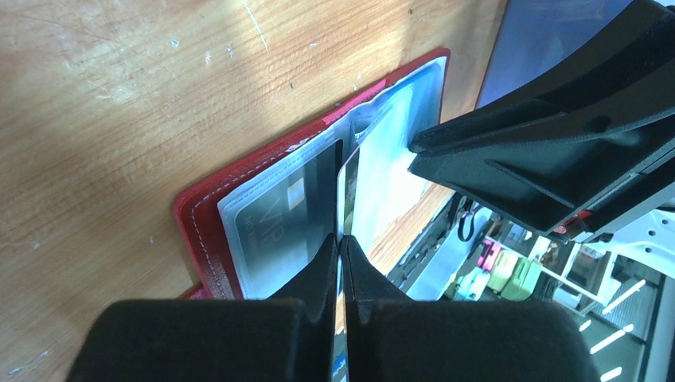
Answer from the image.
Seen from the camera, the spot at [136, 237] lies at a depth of 3.5 in.
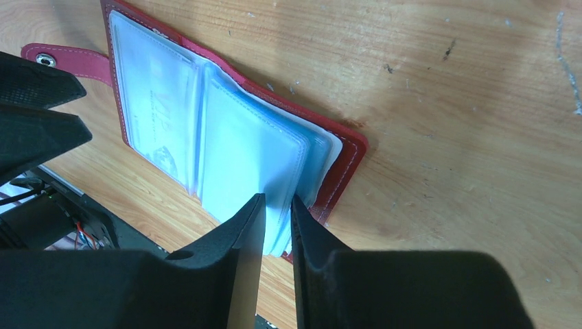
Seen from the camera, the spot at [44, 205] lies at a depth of 14.1 in.
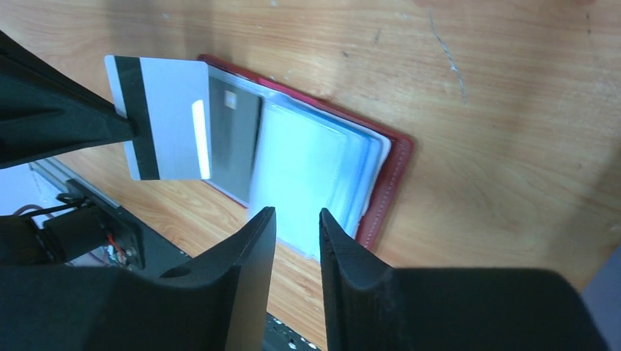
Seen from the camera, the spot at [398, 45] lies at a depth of 5.6 in.
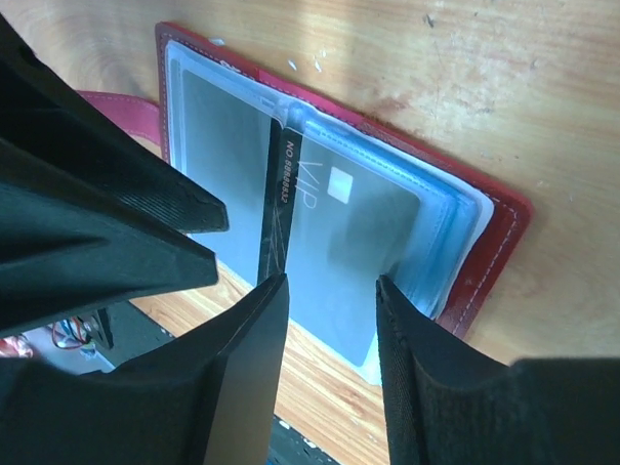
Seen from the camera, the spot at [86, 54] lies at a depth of 9.2 in.
